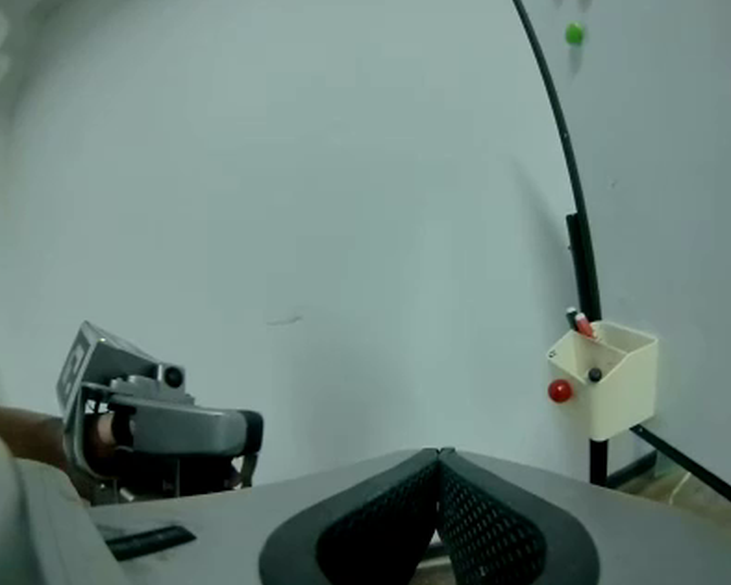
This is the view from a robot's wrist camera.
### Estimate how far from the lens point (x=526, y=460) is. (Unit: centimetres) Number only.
77.3

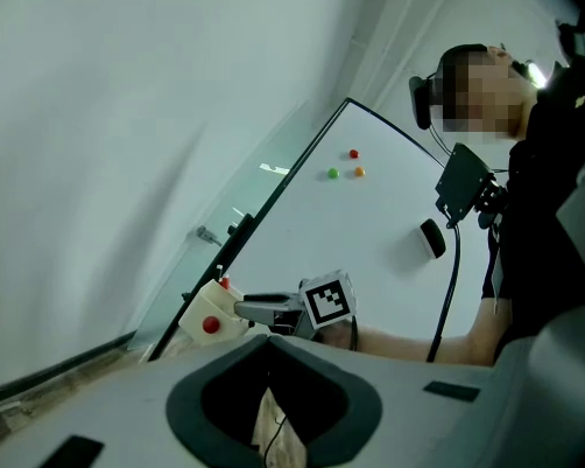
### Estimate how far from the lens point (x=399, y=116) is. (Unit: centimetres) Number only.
209.2

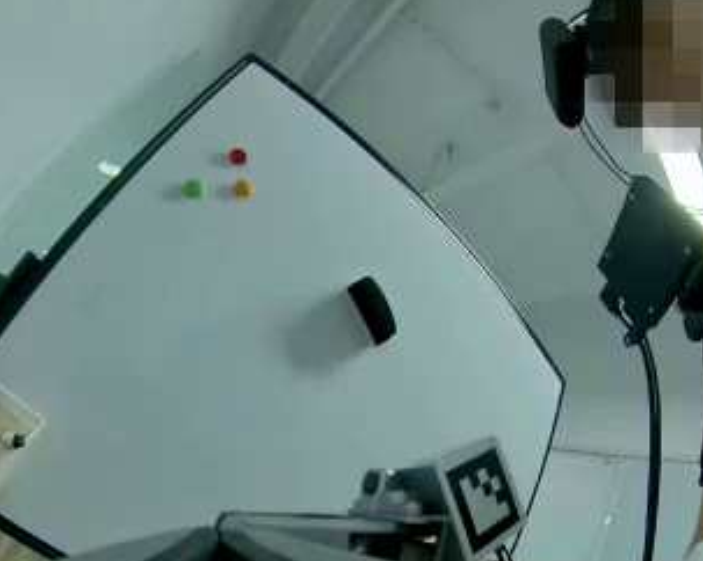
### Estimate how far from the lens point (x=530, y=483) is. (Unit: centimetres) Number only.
83.5

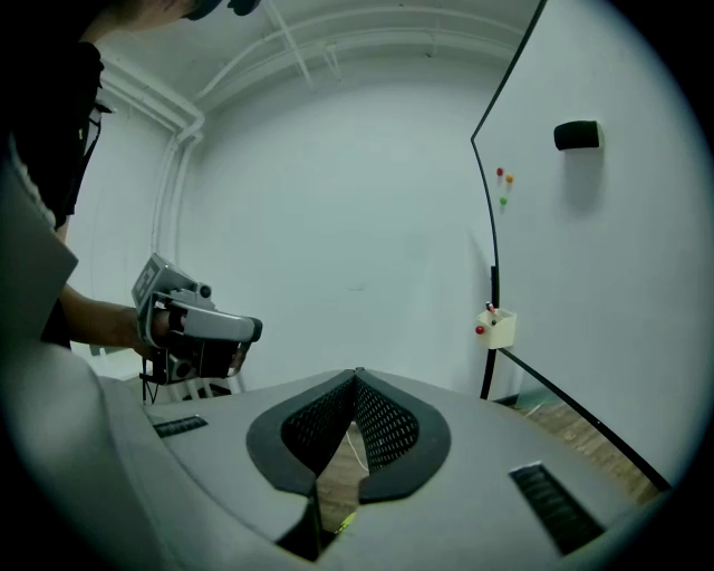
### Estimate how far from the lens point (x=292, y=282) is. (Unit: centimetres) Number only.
113.0

